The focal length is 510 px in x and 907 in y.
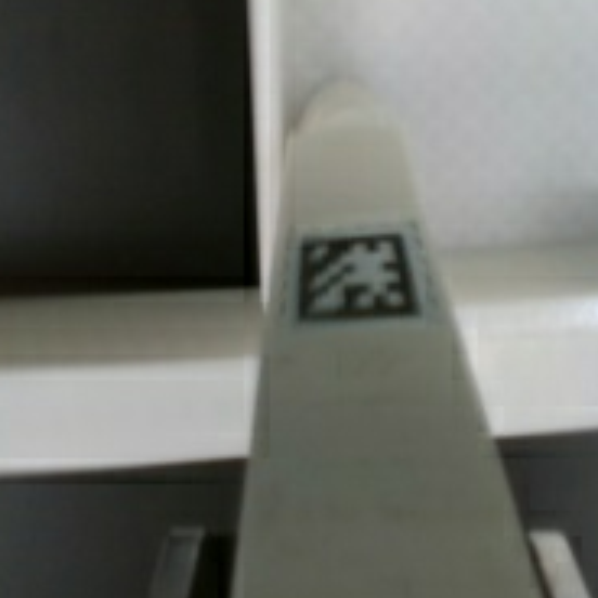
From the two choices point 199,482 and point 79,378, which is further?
point 199,482

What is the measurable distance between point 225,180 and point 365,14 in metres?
0.06

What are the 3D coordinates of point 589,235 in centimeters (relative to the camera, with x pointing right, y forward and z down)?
(10.1, 17.3, -1.2)

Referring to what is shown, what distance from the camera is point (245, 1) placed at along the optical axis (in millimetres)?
160

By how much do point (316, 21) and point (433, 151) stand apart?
0.04 meters

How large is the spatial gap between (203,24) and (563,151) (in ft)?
0.39

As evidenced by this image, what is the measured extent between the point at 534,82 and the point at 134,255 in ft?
0.45

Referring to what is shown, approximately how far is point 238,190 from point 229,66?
0.02 meters

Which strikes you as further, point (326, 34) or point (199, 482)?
point (199, 482)

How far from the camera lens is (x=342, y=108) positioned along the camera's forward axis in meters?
0.15

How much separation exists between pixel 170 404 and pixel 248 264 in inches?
1.52

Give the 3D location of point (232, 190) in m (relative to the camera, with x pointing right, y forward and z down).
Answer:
(-0.022, 0.175, -0.021)

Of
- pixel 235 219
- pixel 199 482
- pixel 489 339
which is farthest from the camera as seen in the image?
pixel 199 482

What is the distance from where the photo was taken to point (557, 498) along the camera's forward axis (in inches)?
7.95

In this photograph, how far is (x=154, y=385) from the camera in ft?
0.53

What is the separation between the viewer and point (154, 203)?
0.18 m

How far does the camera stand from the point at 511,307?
15.4cm

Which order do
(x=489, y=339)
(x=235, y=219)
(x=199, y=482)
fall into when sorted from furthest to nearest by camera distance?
1. (x=199, y=482)
2. (x=235, y=219)
3. (x=489, y=339)

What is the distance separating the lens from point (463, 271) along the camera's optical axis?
16.7 centimetres

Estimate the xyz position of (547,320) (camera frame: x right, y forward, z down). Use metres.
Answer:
(0.077, 0.155, 0.004)

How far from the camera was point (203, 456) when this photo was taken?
16.6cm

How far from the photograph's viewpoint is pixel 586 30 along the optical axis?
0.16 meters
